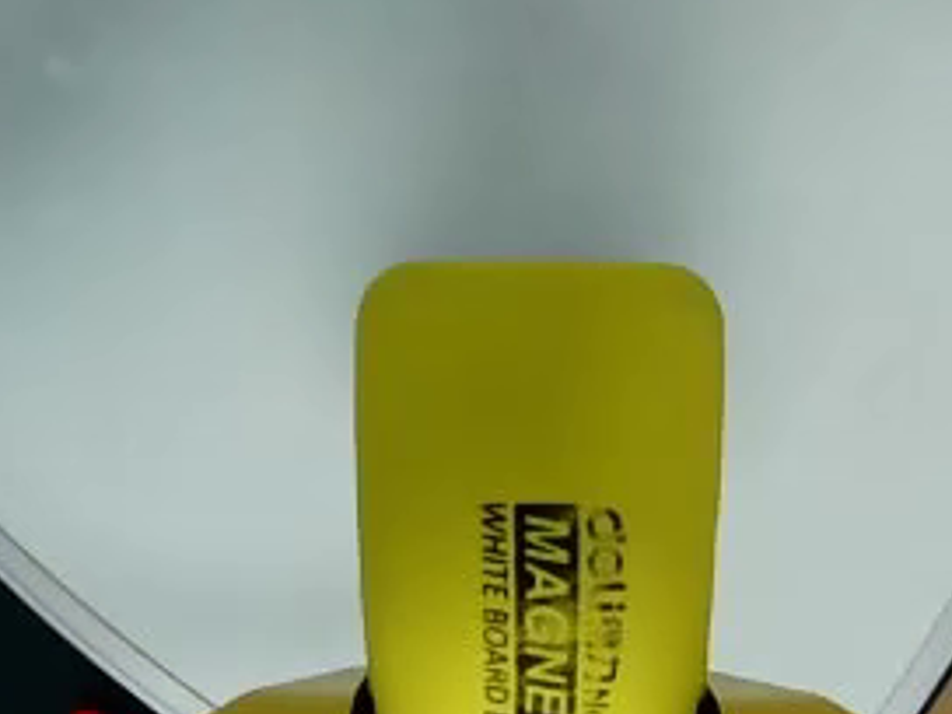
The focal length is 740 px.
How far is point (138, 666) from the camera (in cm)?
22.2
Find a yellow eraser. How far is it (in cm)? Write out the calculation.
Position in the image: (537, 400)
Edges: (365, 602), (708, 602)
Size in the image = 708 − 365 = 343 px
Actual size ≈ 4.5 cm
Depth = focal length × actual size / size in the image = 740 × 4.5 / 343 = 9.7 cm
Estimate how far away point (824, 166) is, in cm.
24.3
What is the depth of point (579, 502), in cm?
9.2
